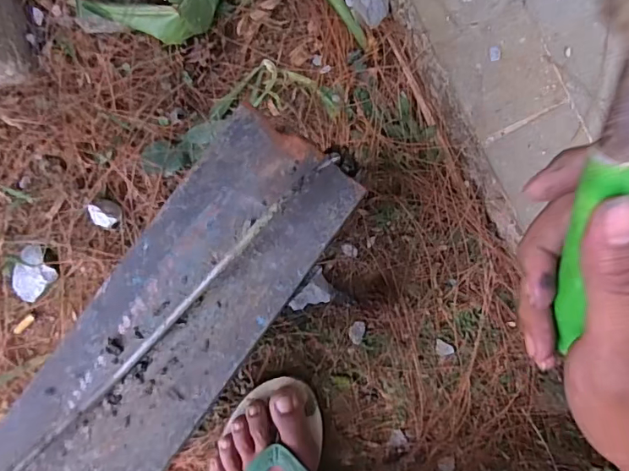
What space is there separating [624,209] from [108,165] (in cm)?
47.2

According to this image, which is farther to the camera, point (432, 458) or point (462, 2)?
point (432, 458)

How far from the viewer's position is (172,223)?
32.8 cm

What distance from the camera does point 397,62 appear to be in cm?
50.1

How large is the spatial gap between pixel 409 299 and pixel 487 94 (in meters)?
0.225

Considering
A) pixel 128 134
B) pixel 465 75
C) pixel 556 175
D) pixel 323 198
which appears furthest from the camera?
pixel 128 134

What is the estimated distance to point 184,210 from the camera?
1.076 ft

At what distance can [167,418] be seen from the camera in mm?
329

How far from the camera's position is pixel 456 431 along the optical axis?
0.526 metres

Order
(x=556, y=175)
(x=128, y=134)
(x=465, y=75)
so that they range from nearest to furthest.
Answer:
(x=556, y=175) < (x=465, y=75) < (x=128, y=134)

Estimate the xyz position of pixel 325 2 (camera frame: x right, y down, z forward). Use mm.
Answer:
(14, -238, 497)

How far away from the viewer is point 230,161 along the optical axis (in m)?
0.326

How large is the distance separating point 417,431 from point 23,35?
56.3 cm

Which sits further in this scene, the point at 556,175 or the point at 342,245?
the point at 342,245

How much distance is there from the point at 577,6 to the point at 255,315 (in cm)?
42.0

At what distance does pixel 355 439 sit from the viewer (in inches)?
20.81

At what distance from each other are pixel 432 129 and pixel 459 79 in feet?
0.219

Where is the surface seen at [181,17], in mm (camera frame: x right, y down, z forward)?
(-121, -204, 468)

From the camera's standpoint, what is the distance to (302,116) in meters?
0.514

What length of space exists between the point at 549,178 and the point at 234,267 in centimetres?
20.5

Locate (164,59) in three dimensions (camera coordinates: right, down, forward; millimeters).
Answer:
(-144, -174, 499)

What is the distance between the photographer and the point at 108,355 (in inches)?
12.96

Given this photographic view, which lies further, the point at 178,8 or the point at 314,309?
the point at 314,309
